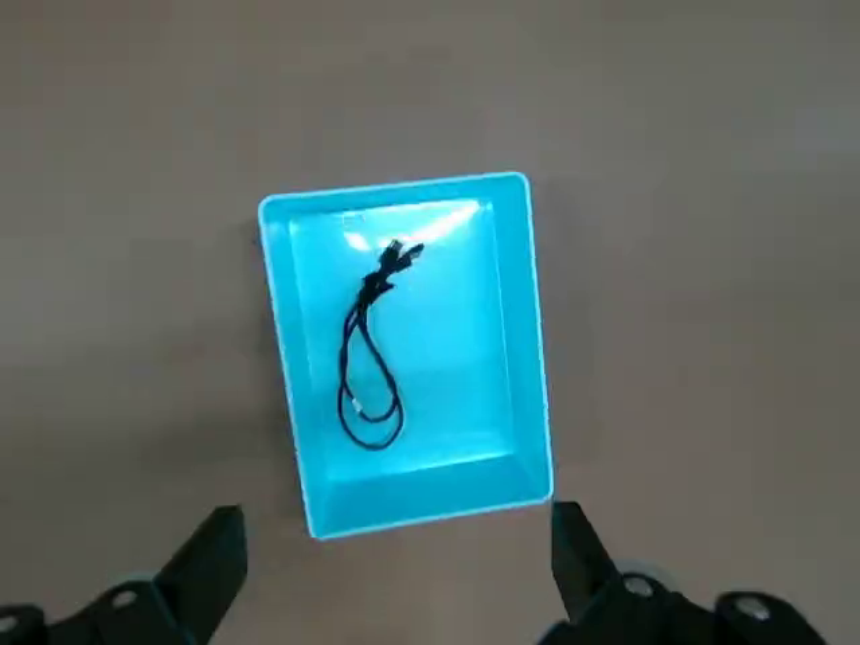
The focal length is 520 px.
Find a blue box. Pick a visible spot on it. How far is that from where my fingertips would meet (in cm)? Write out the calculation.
Where the fingertips would meet: at (403, 507), depth ≈ 15.6 cm
Blue box: at (454, 332), depth ≈ 58.4 cm
Ahead = object depth − fingertip depth = 58.4 − 15.6 = 42.8 cm
Right of the fingertips ≈ 3.4 cm
Down from the fingertips ≈ -4.6 cm
Straight-line distance = √(ahead² + right² + down²) = √(42.8² + 3.4² + (-4.6)²) = 43.2 cm
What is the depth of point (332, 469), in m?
0.59
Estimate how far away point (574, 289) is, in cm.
59.4
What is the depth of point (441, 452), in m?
0.60
